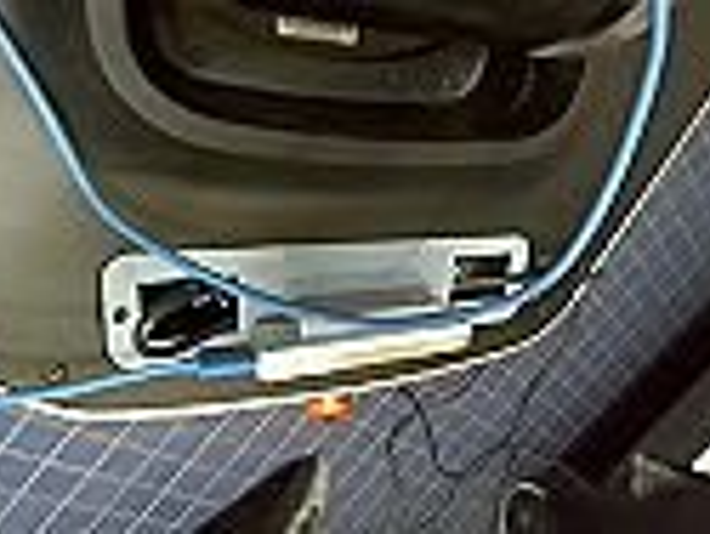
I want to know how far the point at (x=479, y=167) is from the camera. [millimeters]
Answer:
Estimated at 257 mm.
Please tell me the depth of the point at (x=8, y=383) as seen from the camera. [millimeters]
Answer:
Roughly 209 mm from the viewpoint.
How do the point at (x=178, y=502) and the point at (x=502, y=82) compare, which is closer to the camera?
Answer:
The point at (x=502, y=82) is the nearer one.
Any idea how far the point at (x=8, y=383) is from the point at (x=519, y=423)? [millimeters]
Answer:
My estimate is 872 mm.
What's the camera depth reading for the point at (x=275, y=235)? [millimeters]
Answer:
The camera is 231 mm from the point at (x=275, y=235).
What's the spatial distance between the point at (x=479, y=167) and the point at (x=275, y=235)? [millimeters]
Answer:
About 109 mm apart.
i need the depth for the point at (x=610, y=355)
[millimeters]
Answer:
It's 946 mm away.
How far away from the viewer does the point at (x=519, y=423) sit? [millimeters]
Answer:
It's about 919 mm away.
